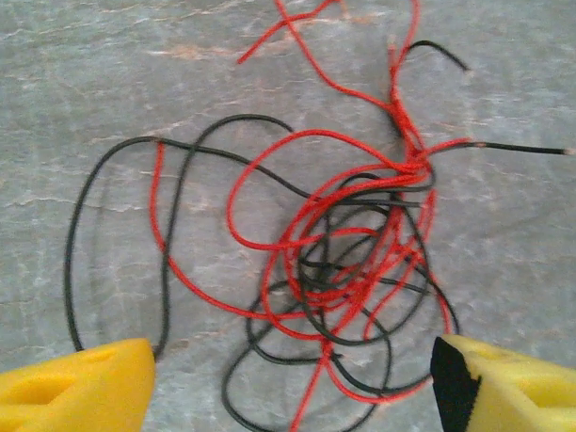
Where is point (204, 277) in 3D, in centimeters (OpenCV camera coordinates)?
(-4.9, 3.6, 21.6)

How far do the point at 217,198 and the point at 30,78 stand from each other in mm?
125

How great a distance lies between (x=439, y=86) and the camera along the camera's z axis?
295mm

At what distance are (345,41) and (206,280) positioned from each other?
0.656 ft

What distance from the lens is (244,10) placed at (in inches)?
10.06

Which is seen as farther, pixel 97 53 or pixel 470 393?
pixel 97 53

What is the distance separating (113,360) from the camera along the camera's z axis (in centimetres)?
7.7

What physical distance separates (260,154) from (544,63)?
288 mm

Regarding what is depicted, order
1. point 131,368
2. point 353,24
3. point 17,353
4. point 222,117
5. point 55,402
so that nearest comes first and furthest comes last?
point 55,402 → point 131,368 → point 17,353 → point 222,117 → point 353,24

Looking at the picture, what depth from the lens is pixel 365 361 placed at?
0.236 m

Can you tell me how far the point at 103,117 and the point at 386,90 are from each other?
7.75 inches

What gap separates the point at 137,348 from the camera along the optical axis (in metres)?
0.087

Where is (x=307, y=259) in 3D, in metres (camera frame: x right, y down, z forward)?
(0.012, 0.026, 0.224)

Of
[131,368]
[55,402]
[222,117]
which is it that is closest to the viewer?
[55,402]

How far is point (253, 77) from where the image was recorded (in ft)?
0.816

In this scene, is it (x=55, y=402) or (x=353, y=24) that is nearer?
(x=55, y=402)

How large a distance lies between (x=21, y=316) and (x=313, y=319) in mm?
152

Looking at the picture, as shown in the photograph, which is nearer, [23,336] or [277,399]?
[23,336]

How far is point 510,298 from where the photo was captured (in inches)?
10.97

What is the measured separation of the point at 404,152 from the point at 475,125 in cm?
7.6

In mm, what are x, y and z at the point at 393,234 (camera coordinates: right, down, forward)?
(68, 12, 239)

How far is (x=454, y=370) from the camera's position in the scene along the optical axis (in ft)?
0.265

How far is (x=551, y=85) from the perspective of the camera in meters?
0.334
